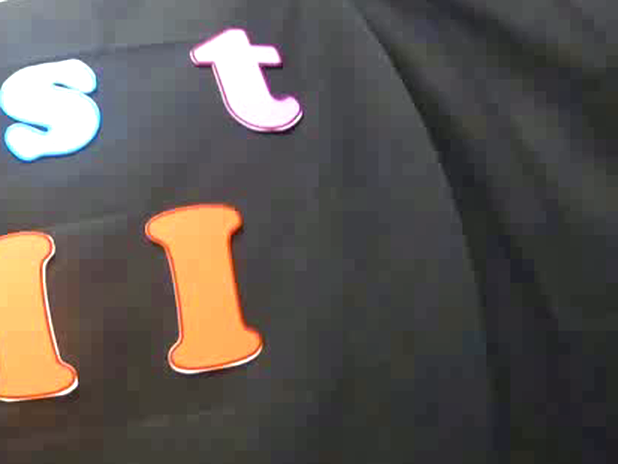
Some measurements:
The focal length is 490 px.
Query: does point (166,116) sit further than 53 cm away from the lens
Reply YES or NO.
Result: YES.
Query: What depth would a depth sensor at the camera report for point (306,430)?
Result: 81.2 cm.
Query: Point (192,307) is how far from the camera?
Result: 80.7 cm.
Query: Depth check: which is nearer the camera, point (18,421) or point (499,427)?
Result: Point (18,421).
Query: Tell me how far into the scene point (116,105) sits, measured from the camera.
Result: 88.2 cm.
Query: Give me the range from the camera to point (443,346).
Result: 95.7 cm.
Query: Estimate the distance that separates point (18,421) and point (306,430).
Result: 50.6 cm.
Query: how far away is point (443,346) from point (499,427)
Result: 26.3 cm.
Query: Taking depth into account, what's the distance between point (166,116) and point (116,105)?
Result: 10.2 cm.
